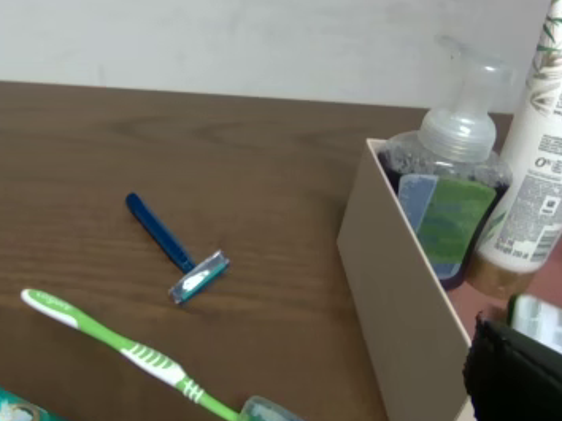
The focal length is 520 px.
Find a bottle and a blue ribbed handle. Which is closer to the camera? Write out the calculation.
Bottle: at (450, 177), depth ≈ 30.5 cm
Blue ribbed handle: at (142, 213), depth ≈ 39.0 cm
Compare the depths: 30.5 < 39.0
Answer: bottle
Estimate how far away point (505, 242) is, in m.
0.340
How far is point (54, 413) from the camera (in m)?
0.244
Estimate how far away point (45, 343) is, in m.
0.292
